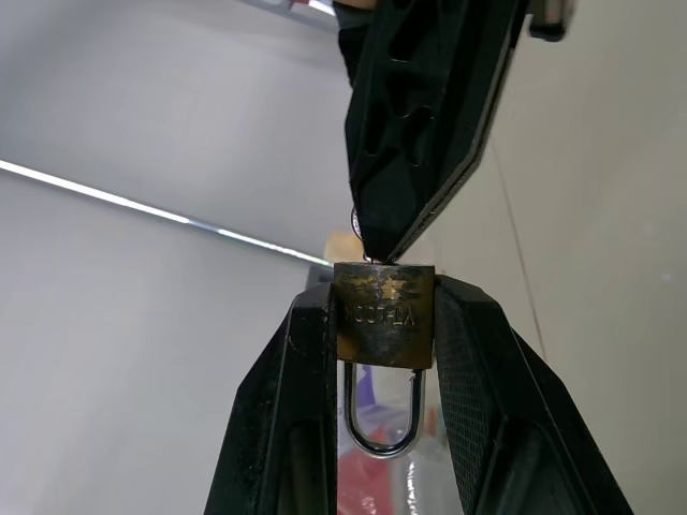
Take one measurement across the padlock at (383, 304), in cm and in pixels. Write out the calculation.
Actual size ≈ 2.4 cm
Edges: (382, 365), (384, 266)
Size in the image = √((384 - 382)² + (365 - 266)²) = 99 px
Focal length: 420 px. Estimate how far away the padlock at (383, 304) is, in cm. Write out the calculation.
Depth = focal length · actual size / size in the image = 420 · 2.4 / 99 = 10.2 cm
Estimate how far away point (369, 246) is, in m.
0.10
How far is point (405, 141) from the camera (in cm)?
8.7
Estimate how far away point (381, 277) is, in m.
0.10
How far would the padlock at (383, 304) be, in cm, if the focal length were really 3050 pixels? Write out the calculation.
Depth = focal length · actual size / size in the image = 3050 · 2.4 / 99 = 73.9 cm
